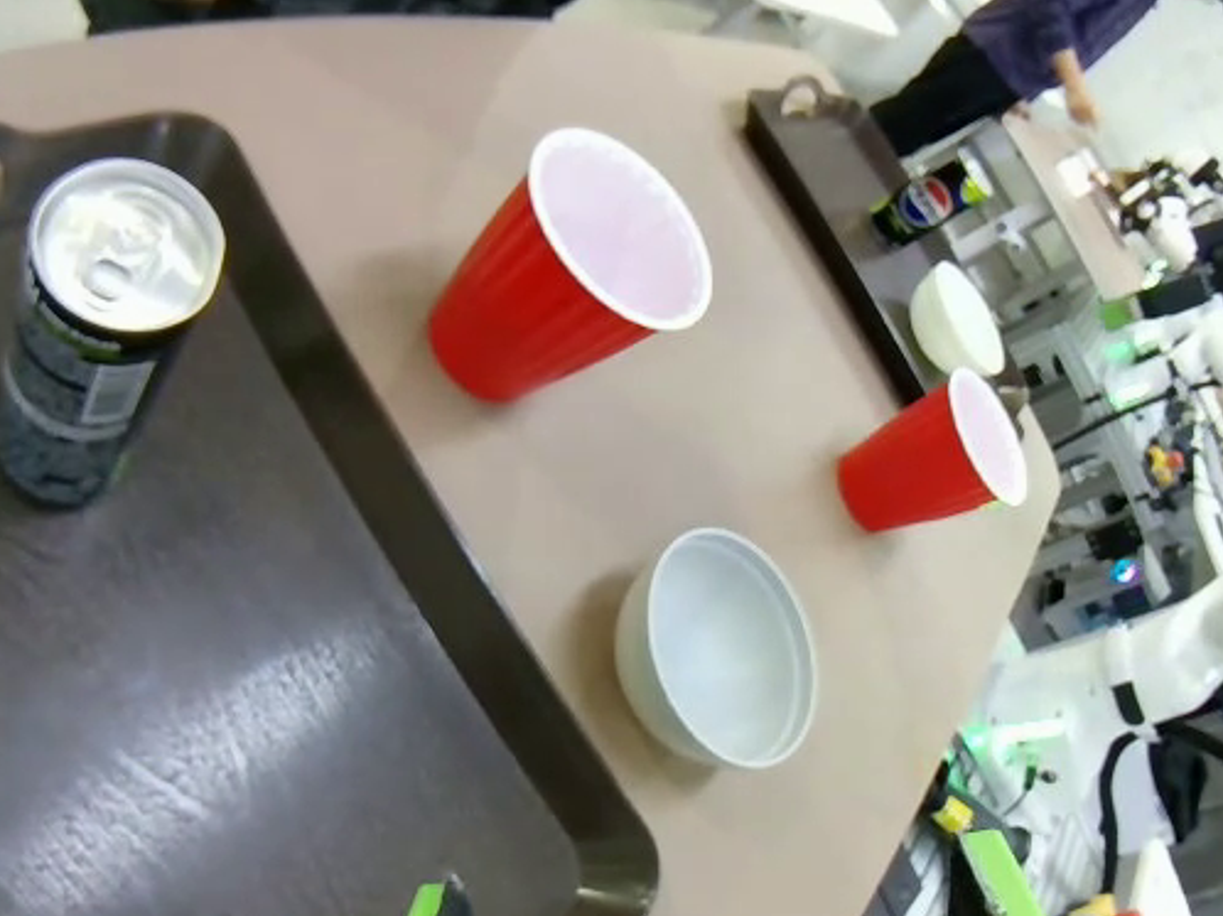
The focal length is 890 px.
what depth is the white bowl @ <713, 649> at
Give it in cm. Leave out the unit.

45.6

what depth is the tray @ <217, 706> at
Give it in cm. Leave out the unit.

26.4

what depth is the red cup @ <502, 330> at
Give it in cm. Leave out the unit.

35.8

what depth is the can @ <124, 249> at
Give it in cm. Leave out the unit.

17.4

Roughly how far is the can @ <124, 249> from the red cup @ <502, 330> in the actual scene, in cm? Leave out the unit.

19.3

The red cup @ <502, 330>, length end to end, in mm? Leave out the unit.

119

